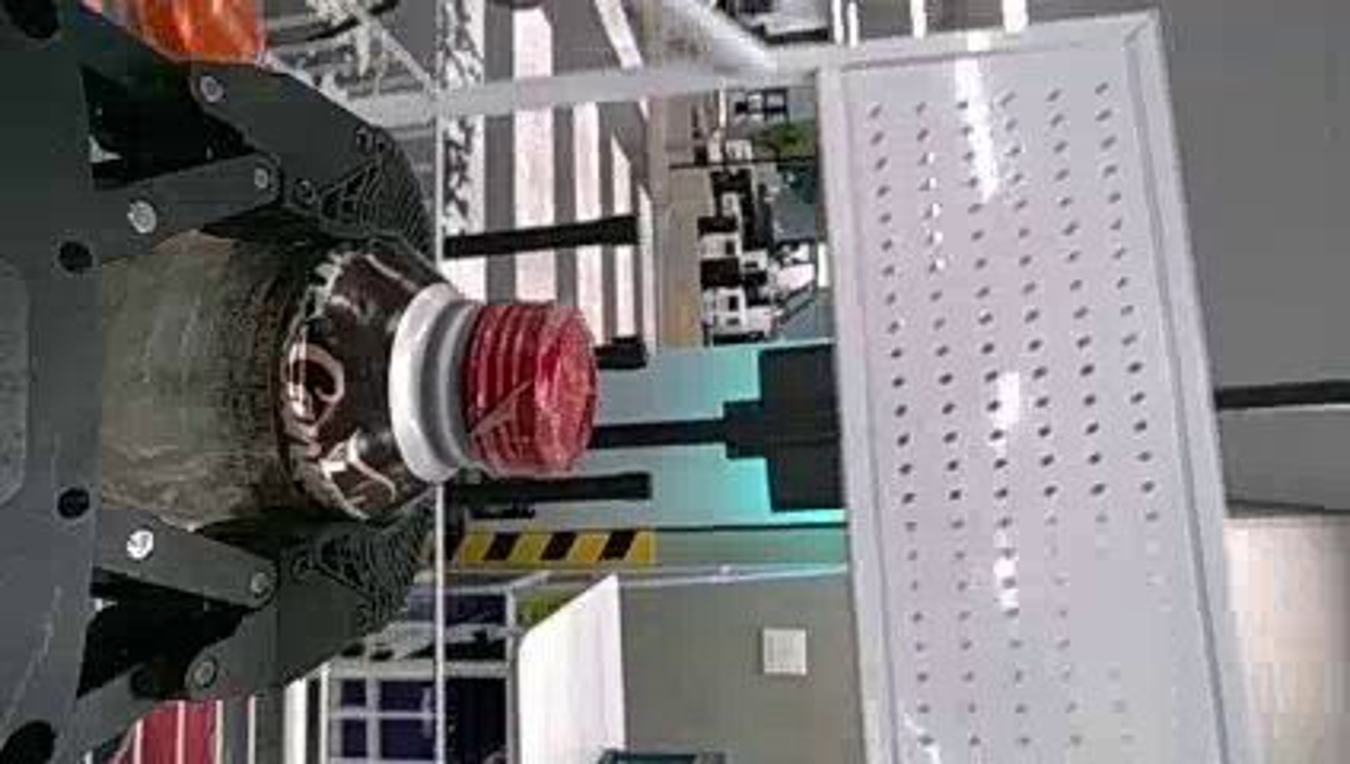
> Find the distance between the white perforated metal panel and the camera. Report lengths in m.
~0.371 metres
